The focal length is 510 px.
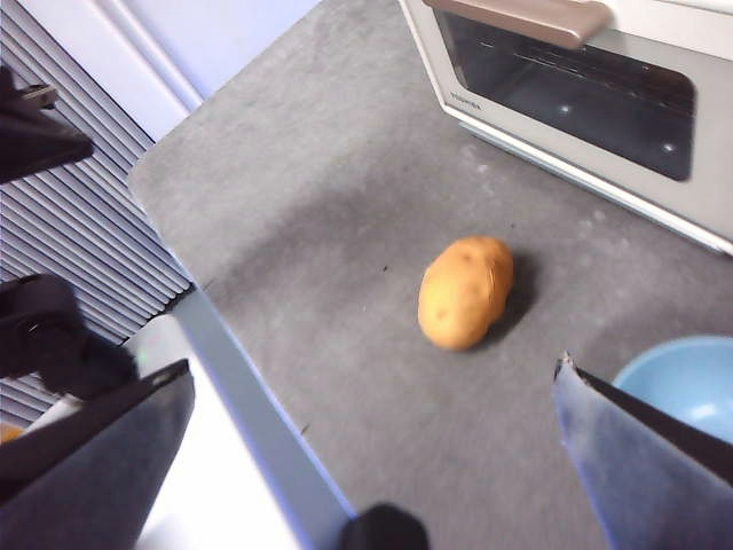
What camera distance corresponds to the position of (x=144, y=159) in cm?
78.2

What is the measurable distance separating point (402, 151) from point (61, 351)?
0.381 meters

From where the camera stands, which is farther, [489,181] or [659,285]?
[489,181]

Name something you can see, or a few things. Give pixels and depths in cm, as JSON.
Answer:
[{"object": "potato", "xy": [465, 291], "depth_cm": 37.9}, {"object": "bowl", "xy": [687, 384], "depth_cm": 31.7}]

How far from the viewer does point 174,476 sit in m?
0.456

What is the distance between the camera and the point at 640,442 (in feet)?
0.320

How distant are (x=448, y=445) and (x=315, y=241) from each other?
0.852 ft

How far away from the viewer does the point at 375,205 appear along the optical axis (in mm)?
538

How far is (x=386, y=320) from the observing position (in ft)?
1.499

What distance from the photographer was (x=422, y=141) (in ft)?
1.844

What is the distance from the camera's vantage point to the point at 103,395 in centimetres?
50.0

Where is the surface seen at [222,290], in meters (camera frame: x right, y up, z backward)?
(-0.166, -0.019, -0.561)

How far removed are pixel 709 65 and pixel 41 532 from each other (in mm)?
308

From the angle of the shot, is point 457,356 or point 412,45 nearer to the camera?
point 457,356

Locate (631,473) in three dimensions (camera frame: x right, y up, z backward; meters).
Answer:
(0.050, -0.039, -0.101)

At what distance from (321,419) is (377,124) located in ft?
1.150

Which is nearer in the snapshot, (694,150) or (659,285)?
(694,150)

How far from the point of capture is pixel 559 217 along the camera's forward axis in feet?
1.449
